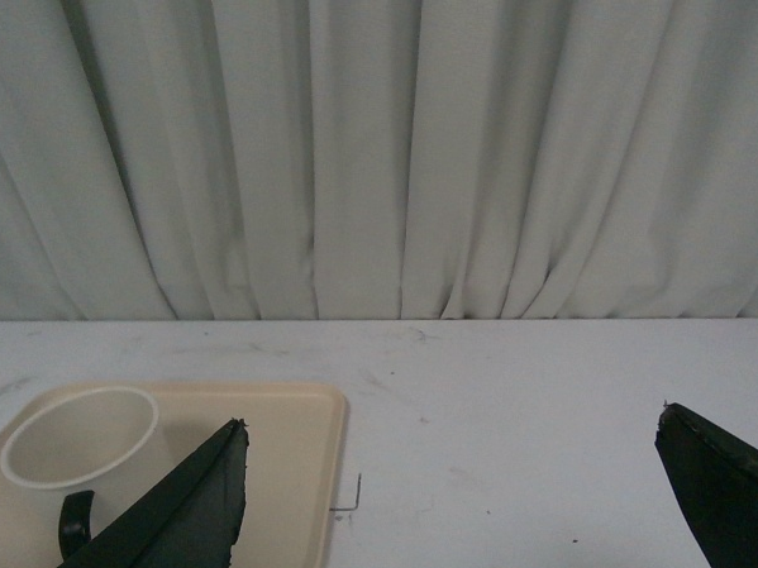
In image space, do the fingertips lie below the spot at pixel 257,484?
No.
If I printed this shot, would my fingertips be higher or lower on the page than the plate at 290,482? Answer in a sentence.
The fingertips are higher in the shot.
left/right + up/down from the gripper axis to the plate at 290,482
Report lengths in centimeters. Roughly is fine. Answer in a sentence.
Aligning the claw with the plate at 290,482 in the tool frame takes 9 centimeters left and 26 centimeters down.
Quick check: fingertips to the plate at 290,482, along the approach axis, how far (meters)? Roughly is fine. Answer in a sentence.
The approach-axis offset between the TCP and the plate at 290,482 is 0.21 meters.
